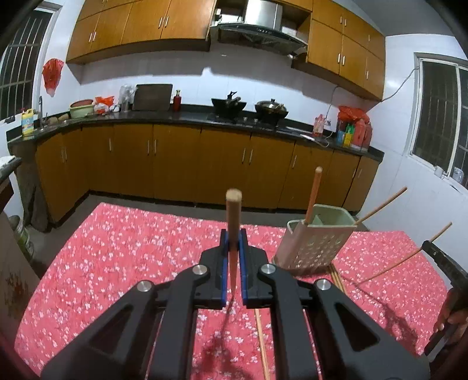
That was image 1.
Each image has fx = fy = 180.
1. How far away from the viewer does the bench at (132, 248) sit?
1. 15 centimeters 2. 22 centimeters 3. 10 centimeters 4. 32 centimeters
4
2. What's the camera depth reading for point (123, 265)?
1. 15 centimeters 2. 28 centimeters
2
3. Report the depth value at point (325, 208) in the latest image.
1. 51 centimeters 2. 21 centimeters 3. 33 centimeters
3
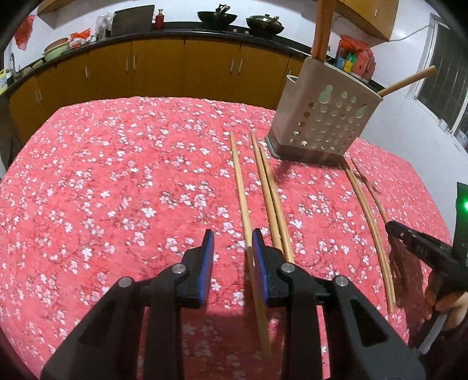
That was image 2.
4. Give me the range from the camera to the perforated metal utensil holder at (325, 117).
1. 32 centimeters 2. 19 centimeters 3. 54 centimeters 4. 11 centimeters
2
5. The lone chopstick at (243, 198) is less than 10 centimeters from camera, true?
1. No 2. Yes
1
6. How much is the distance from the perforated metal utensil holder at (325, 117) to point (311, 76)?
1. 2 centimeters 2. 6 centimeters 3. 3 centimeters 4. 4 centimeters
2
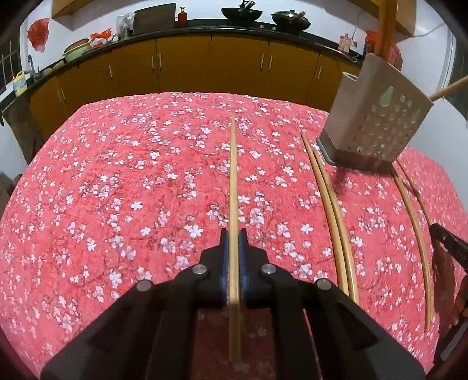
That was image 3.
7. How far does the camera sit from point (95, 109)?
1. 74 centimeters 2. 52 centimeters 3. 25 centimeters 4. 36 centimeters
3
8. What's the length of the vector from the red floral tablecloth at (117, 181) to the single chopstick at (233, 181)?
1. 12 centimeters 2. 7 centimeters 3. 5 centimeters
1
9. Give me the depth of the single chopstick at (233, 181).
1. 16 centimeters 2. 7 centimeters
1
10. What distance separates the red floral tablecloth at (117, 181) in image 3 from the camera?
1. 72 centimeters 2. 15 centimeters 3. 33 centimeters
2
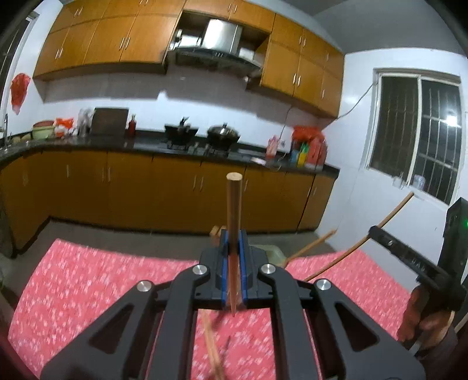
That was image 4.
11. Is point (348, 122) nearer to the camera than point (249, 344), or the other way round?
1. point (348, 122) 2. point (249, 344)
2
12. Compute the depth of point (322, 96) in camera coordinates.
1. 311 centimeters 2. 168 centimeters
2
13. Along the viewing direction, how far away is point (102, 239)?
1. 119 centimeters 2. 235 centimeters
1
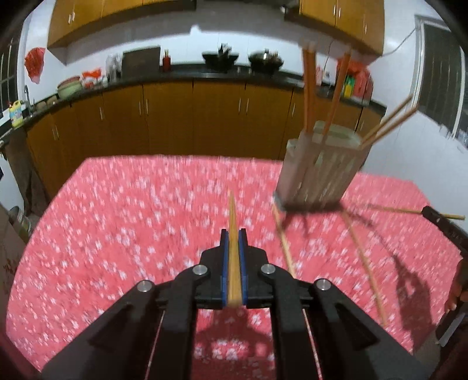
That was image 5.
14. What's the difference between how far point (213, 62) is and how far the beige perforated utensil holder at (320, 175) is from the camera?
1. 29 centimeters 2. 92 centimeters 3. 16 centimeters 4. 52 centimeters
2
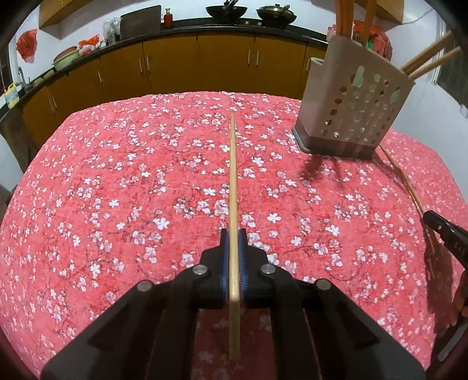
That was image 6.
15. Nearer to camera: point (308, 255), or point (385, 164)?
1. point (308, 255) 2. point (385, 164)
1
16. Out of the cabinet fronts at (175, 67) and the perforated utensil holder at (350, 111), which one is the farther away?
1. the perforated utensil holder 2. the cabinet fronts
2
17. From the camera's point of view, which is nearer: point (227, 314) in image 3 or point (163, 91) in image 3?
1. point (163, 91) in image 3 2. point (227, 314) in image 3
2
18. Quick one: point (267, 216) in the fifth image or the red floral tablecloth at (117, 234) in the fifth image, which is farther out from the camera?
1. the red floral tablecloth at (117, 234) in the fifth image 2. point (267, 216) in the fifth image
2
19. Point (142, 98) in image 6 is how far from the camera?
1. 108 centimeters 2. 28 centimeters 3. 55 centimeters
2
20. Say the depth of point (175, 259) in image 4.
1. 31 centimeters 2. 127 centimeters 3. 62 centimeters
2
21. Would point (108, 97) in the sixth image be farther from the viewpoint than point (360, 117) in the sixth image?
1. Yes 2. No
1
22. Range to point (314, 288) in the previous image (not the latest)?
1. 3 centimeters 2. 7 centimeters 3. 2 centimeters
2
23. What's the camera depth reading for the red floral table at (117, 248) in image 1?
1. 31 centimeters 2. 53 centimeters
1
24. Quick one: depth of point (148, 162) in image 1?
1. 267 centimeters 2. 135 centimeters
2
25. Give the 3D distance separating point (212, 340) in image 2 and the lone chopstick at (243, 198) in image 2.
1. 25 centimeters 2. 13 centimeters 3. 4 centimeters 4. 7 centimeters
2
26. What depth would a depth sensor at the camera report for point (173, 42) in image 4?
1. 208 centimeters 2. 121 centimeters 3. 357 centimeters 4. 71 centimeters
2
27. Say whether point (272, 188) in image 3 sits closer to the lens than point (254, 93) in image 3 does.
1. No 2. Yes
2
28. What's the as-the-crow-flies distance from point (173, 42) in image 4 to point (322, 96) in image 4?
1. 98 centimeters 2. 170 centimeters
2
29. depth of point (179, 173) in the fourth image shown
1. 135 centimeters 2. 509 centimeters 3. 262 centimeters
1
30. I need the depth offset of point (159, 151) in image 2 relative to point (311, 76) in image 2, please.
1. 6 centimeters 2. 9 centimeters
1
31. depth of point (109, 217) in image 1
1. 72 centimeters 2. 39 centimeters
2
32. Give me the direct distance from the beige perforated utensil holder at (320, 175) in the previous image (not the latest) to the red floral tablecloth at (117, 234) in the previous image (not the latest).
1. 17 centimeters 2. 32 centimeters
2
